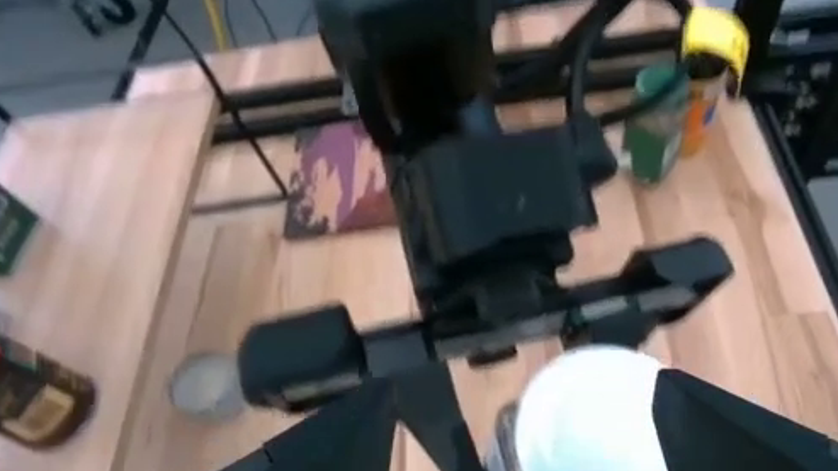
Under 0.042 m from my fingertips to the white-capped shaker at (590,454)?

Yes.

